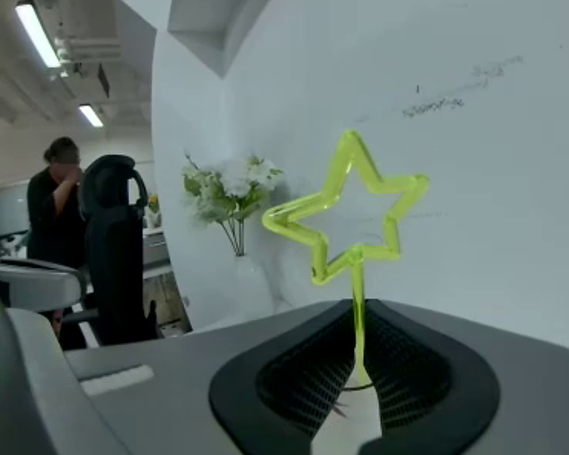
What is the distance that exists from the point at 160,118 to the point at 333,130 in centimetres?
52.0

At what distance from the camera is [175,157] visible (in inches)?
22.73

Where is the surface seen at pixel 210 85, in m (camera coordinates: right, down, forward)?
(-0.223, -0.376, 0.581)

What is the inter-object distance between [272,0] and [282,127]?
23.7 cm

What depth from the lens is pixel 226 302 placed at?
2.138 ft

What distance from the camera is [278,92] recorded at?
322 mm

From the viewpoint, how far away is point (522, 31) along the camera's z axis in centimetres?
5.5

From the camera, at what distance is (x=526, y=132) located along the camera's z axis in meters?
0.076

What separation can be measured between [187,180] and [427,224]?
308 mm

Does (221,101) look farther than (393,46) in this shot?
Yes

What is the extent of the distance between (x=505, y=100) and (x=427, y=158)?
0.070 m

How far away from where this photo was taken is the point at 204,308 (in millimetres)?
634

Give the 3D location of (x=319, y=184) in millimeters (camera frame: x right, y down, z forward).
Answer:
(41, -52, 276)

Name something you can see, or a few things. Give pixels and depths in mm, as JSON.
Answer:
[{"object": "yellow-green star stick", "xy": [344, 210], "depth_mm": 244}]

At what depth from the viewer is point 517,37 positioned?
59 mm

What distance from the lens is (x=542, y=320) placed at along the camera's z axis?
89 mm

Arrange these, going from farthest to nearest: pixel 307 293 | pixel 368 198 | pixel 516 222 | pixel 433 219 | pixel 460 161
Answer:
pixel 307 293 > pixel 368 198 > pixel 433 219 > pixel 460 161 > pixel 516 222

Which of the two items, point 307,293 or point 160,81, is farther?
point 160,81
